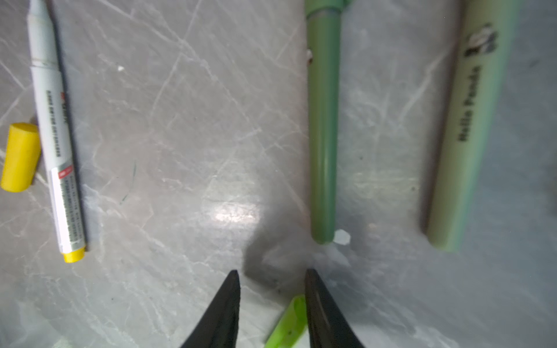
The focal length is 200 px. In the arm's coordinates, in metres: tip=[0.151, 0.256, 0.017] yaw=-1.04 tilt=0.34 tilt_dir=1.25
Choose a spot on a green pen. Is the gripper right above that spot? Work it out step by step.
Green pen: pixel (490, 16)
Going straight down, the gripper lands at: (272, 271)
Gap right in the image ≈ 0.068 m
Gap up in the image ≈ 0.098 m
Image right, in the arm's axes = (cos(yaw), sin(yaw)) = (cos(-1.04), sin(-1.04)) = (0.506, -0.862)
Image up, in the arm's axes = (-sin(yaw), cos(yaw)) = (0.862, 0.506)
Move = gap right * image right + gap up * image up = 0.068 * (0.506, -0.862) + 0.098 * (0.862, 0.506) = (0.119, -0.009) m
Target = tip + move = (0.151, 0.256) + (0.119, -0.009) = (0.270, 0.247) m
Distance to move = sqrt(0.119^2 + (-0.009)^2) = 0.119 m
Lined up (within 0.02 m)? 0.119 >= 0.02, so no
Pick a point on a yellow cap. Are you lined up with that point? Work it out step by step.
Yellow cap: pixel (76, 255)
Going straight down, the gripper lands at: (272, 271)
Gap right in the image ≈ -0.117 m
Gap up in the image ≈ -0.002 m
Image right, in the arm's axes = (cos(yaw), sin(yaw)) = (cos(-1.04), sin(-1.04)) = (0.506, -0.862)
Image up, in the arm's axes = (-sin(yaw), cos(yaw)) = (0.862, 0.506)
Move = gap right * image right + gap up * image up = -0.117 * (0.506, -0.862) + (-0.002) * (0.862, 0.506) = (-0.061, 0.100) m
Target = tip + move = (0.151, 0.256) + (-0.061, 0.100) = (0.090, 0.356) m
Distance to move = sqrt((-0.061)^2 + 0.100^2) = 0.117 m
Lined up (within 0.02 m)? 0.117 >= 0.02, so no
